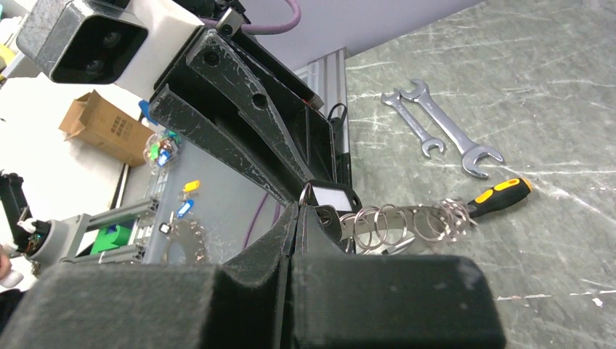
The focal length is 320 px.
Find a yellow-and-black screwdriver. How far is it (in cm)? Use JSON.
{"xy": [508, 193], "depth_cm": 37.3}
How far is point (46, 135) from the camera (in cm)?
221.6
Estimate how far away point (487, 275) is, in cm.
36.7
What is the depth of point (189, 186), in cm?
73.7
